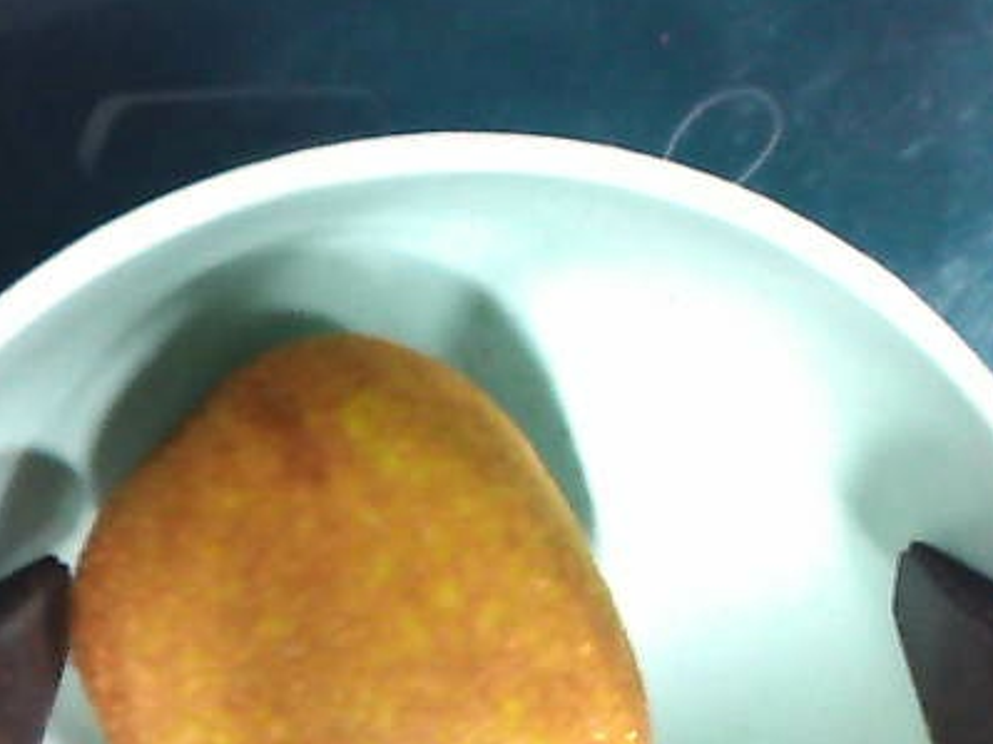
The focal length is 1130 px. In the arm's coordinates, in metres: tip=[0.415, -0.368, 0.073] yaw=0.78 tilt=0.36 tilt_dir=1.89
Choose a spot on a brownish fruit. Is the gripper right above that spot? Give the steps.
Brownish fruit: pixel (357, 663)
Spot straight below the gripper: (498, 581)
Offset right in the image ≈ -0.016 m
Offset up in the image ≈ -0.004 m
Image right, in the arm's axes = (cos(yaw), sin(yaw)) = (cos(0.78), sin(0.78)) = (0.711, 0.703)
Image up, in the arm's axes = (-sin(yaw), cos(yaw)) = (-0.703, 0.711)
Move = offset right × image right + offset up × image up = -0.016 × (0.711, 0.703) + (-0.004) × (-0.703, 0.711) = (-0.009, -0.014) m
Goal = tip + move = (0.415, -0.368) + (-0.009, -0.014) = (0.406, -0.382) m
Distance to move = √((-0.009)² + (-0.014)²) = 0.017 m
Lined up (within 0.02 m)? 0.017 < 0.02, so yes
